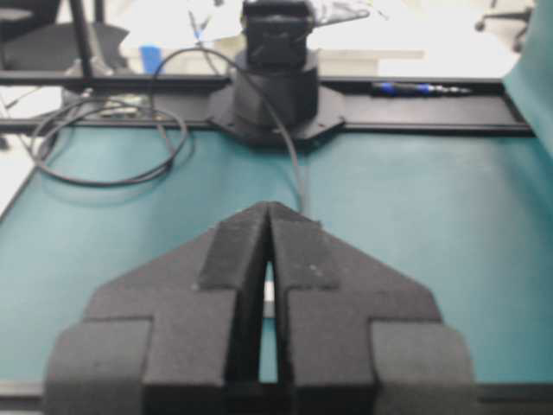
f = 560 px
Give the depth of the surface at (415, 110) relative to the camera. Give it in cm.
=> 71.7
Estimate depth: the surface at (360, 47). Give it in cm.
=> 115.5
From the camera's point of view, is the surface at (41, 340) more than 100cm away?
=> No.
